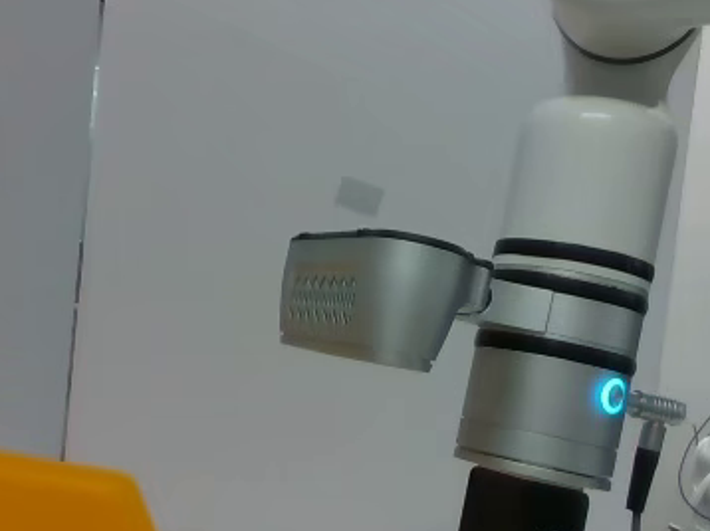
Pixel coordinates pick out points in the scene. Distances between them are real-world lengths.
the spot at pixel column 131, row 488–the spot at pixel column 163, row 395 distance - 32.0 cm
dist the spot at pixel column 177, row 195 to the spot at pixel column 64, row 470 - 33.9 cm
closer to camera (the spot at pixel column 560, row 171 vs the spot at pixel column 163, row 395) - the spot at pixel column 560, row 171
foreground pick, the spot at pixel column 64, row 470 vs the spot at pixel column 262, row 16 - the spot at pixel column 64, row 470
